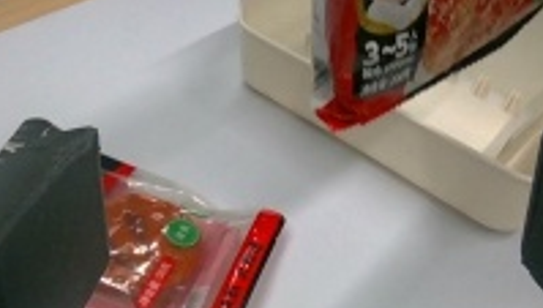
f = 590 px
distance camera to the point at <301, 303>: 28.9 cm.
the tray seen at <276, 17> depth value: 41.8 cm.
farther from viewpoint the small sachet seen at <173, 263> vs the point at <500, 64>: The point at <500, 64>.
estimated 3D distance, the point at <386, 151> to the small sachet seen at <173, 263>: 14.9 cm.
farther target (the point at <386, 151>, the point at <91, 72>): The point at <91, 72>.
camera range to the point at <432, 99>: 42.6 cm.
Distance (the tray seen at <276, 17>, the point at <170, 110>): 10.0 cm.
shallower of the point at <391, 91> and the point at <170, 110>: The point at <391, 91>.
